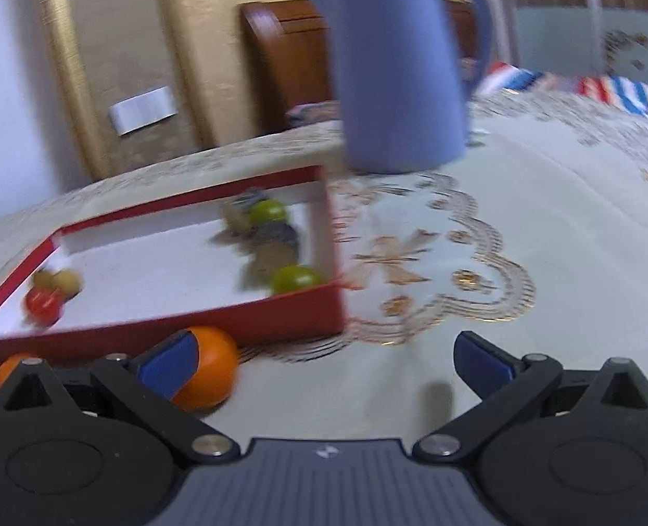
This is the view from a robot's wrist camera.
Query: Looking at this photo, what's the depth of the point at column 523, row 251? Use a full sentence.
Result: Relative to the camera, the point at column 523, row 251 sits at a depth of 23.4 centimetres.
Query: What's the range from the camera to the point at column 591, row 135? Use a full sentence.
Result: The camera sees the point at column 591, row 135 at a depth of 39.6 centimetres.
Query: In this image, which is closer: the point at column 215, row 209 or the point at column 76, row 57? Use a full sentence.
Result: Out of the point at column 215, row 209 and the point at column 76, row 57, closest to the camera is the point at column 215, row 209.
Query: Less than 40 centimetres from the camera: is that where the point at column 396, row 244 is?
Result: yep
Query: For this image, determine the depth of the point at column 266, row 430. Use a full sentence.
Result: The picture puts the point at column 266, row 430 at a depth of 16.4 centimetres.
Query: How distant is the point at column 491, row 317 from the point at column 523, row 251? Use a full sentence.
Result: The point at column 491, row 317 lies at a distance from the point at column 523, row 251 of about 7.0 centimetres.
